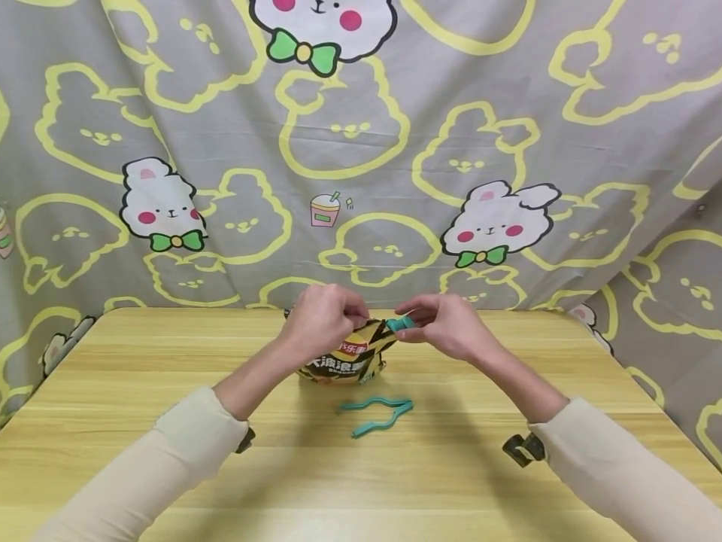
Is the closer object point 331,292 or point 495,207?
point 331,292

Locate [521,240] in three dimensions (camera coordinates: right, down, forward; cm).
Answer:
(30.4, -6.5, 69.6)

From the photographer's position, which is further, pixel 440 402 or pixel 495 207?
pixel 495 207

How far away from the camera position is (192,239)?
2.079ft

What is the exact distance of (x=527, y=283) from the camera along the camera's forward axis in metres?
0.74

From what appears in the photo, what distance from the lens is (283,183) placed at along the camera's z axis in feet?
1.96

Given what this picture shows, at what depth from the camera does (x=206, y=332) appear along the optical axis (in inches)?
25.95

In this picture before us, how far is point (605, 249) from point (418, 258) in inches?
12.63

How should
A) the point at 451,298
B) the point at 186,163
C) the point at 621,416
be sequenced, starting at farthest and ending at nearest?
1. the point at 621,416
2. the point at 186,163
3. the point at 451,298

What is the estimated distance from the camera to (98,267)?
64.6cm

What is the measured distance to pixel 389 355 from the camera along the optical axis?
652 mm

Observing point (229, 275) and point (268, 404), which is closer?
point (268, 404)

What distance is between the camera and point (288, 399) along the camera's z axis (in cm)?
54.8

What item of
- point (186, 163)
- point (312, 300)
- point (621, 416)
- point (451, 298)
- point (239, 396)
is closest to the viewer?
point (239, 396)

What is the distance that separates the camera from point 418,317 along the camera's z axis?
0.49 metres

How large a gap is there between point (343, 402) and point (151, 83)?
0.58m

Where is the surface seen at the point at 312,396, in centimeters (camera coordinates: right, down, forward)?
(-7.8, 22.3, 55.6)

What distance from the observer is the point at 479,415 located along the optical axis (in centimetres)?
54.4

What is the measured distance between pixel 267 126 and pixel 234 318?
1.344ft

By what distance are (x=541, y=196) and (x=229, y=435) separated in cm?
62.8

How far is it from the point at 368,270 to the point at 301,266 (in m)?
0.14

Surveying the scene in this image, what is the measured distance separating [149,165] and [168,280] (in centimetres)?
25.6

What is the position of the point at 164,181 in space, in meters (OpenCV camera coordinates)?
(-0.333, -0.167, 0.567)
